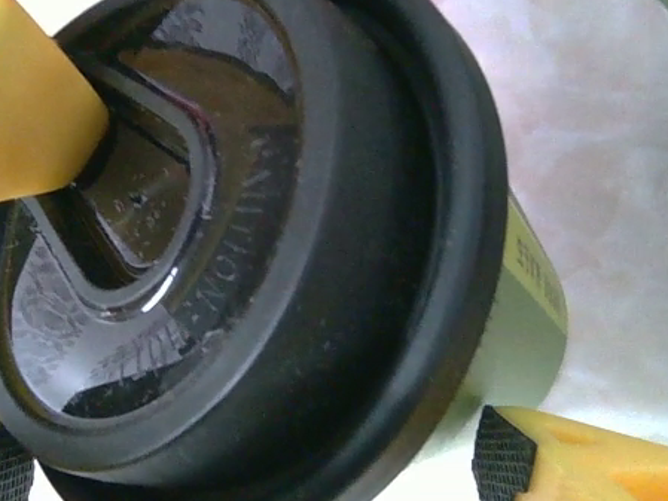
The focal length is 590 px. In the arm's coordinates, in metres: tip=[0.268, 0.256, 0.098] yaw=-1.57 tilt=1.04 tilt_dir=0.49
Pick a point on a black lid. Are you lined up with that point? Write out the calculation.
Black lid: at (231, 324)
Where the gripper would land, going straight down: (257, 436)
Offset right in the image: about 0.021 m, after correcting for the viewing angle (in raw pixels, the point is left of the landing spot)
Offset up in the image: about 0.009 m
Image right, in the arm's axes = (cos(yaw), sin(yaw)) = (cos(-1.57), sin(-1.57)) = (0.001, -1.000)
Image up, in the arm's axes = (-sin(yaw), cos(yaw)) = (1.000, 0.001)
Move = offset right * image right + offset up * image up = 0.021 * (0.001, -1.000) + 0.009 * (1.000, 0.001) = (0.009, -0.021) m
New position = tip + move = (0.268, 0.256) + (0.009, -0.021) = (0.277, 0.235) m
Length of the move = sqrt(0.009^2 + (-0.021)^2) = 0.023 m
Lined up (within 0.02 m)? 0.023 >= 0.02, so no
